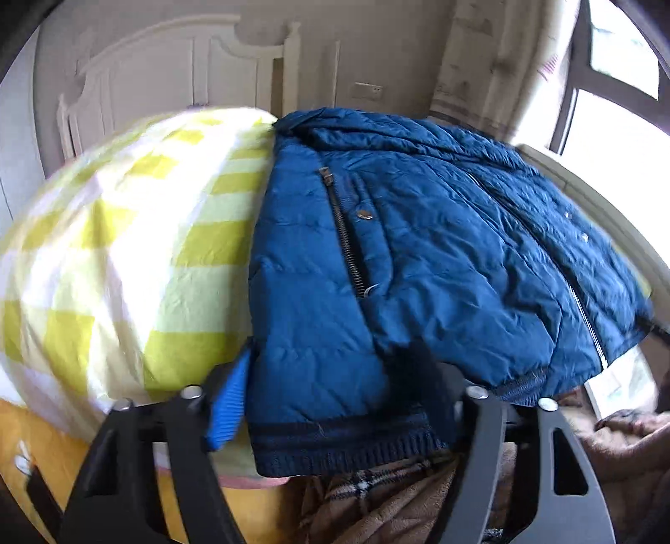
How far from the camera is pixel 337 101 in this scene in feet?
3.616

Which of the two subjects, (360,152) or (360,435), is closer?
(360,435)

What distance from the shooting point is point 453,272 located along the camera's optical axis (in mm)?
156

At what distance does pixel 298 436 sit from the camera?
86mm

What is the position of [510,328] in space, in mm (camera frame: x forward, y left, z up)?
(124, -101, -32)

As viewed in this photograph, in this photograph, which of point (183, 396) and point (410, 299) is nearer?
point (183, 396)

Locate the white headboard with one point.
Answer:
(174, 69)

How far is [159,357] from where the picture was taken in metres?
0.120

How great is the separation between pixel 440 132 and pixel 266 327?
43.8cm

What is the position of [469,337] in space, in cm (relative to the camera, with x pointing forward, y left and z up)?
(12.1, -7.1, -3.4)

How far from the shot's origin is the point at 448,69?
31.33 inches

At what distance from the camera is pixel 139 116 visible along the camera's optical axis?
0.901m

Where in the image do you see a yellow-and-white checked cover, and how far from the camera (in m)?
[124,259], 0.155 m

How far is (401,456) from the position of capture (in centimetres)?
8.4

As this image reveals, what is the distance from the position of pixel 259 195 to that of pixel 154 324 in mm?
171

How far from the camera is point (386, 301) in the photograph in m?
0.137

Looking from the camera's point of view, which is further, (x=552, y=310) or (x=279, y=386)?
(x=552, y=310)

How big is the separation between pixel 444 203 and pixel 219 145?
0.353 meters

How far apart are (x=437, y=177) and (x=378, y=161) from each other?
75 millimetres
